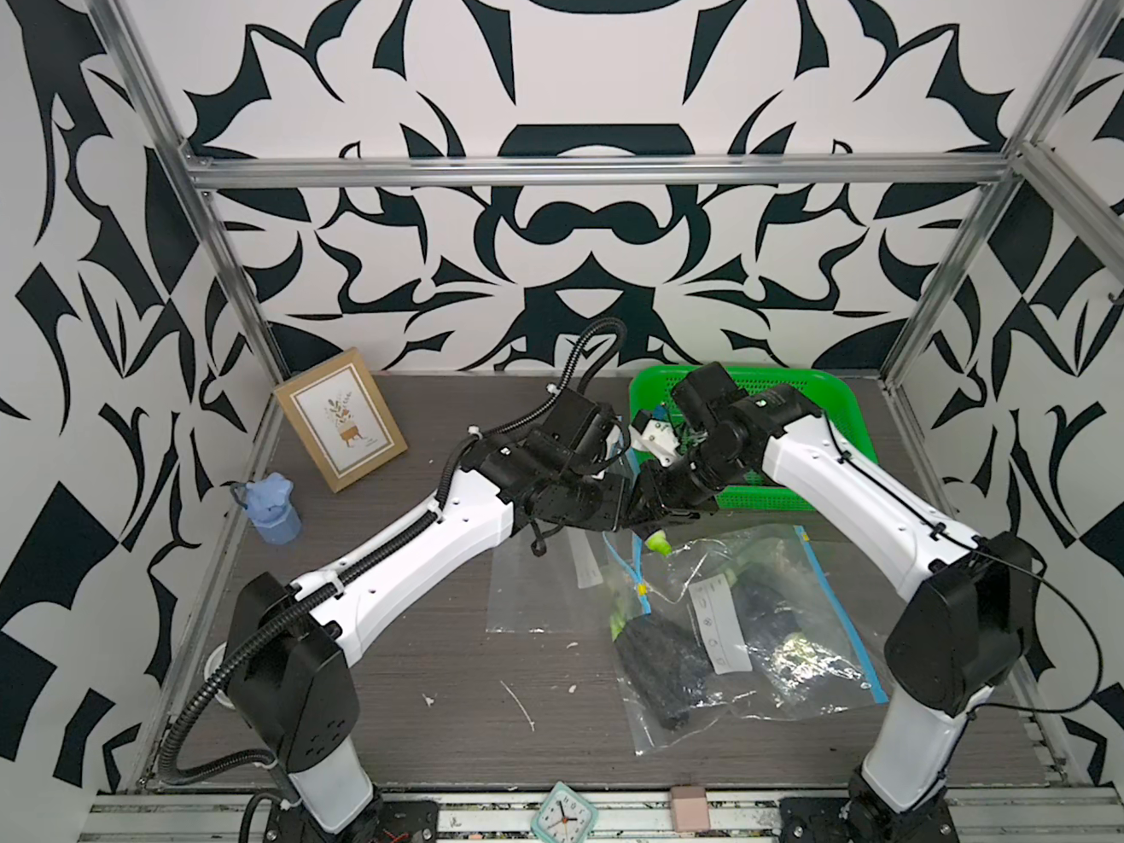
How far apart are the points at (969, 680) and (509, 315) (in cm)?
88.6
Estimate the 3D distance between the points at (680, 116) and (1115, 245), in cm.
54.5
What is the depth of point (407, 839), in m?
0.746
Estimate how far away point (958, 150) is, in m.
0.932
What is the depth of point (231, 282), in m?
1.085
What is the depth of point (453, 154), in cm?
94.5
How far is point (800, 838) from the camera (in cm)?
74.7
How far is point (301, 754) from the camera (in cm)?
45.4
